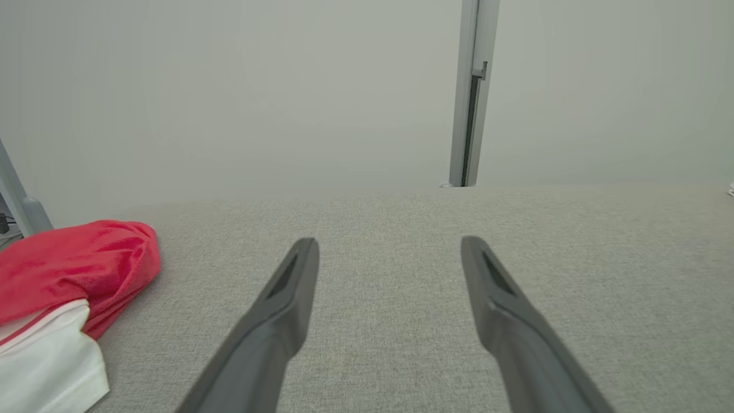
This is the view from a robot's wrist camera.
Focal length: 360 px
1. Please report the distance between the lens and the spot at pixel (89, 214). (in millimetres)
860 millimetres
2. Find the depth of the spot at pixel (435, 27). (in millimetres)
681 millimetres
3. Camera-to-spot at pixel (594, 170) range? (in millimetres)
775 millimetres
